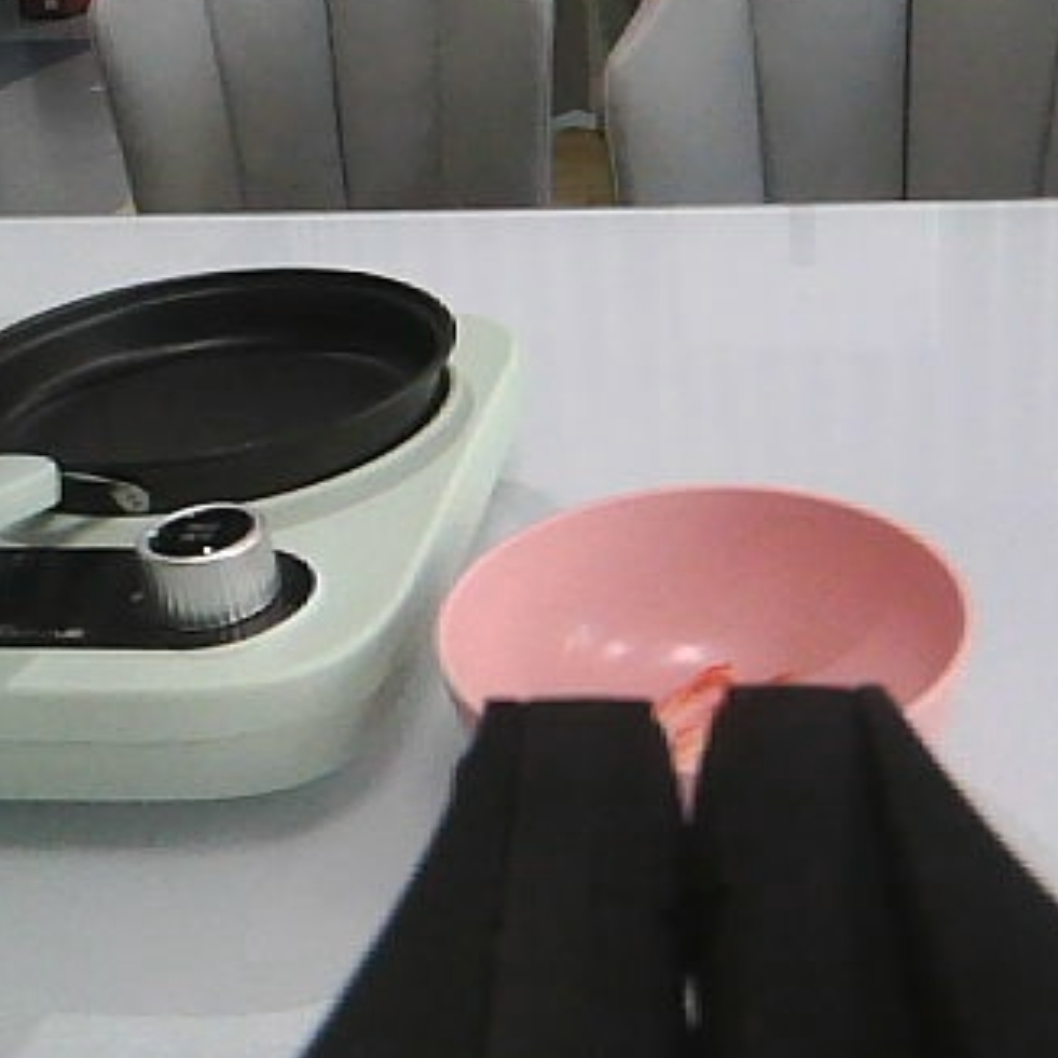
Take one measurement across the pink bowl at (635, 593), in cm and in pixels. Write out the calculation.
True span ≈ 12.9 cm
Opposite edges: (452, 597), (969, 616)
Span in the image = √((969 − 452)² + (616 − 597)²) = 517 px
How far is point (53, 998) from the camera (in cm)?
36.8
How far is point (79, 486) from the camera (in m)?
0.45
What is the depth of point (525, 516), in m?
0.58
